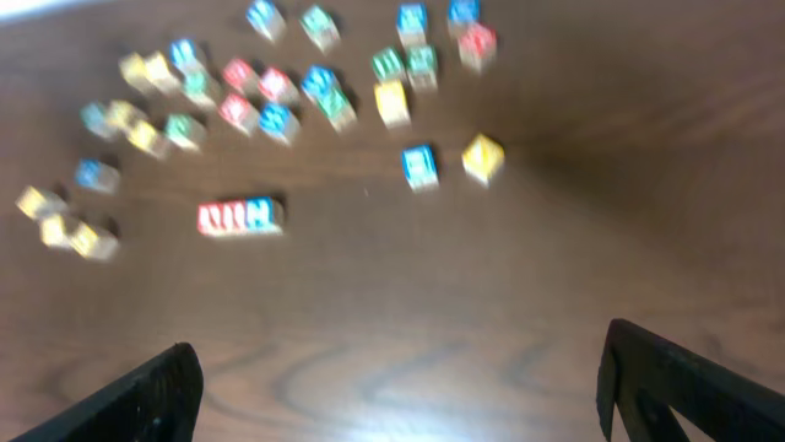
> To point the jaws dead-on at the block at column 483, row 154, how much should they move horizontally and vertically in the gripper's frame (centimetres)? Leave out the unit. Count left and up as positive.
[-9.1, -3.3]
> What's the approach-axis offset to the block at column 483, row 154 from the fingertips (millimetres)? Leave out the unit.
311
